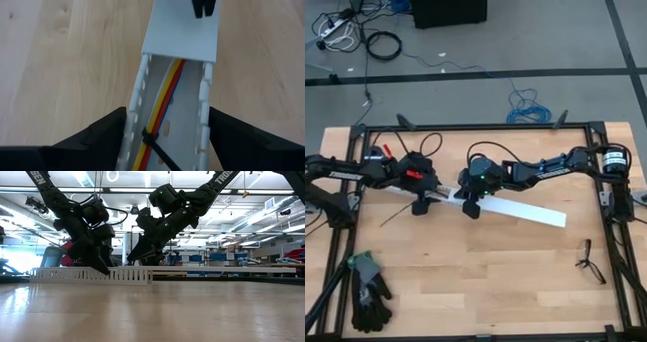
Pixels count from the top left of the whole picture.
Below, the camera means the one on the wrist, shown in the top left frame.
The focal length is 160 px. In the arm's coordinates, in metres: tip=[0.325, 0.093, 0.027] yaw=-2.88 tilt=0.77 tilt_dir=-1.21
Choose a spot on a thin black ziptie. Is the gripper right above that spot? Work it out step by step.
Thin black ziptie: pixel (150, 138)
Spot straight below the gripper: (168, 119)
Offset right in the image ≈ -0.015 m
Offset up in the image ≈ -0.016 m
Image right, in the arm's axes = (cos(yaw), sin(yaw)) = (cos(-2.88), sin(-2.88)) = (-0.966, -0.259)
Image up, in the arm's axes = (-sin(yaw), cos(yaw)) = (0.259, -0.966)
Move = offset right × image right + offset up × image up = -0.015 × (-0.966, -0.259) + (-0.016) × (0.259, -0.966) = (0.010, 0.019) m
Goal = tip + move = (0.325, 0.093) + (0.010, 0.019) = (0.335, 0.112) m
Distance to move = √(0.010² + 0.019²) = 0.021 m
Lined up (within 0.02 m)? 0.021 ≥ 0.02, so no
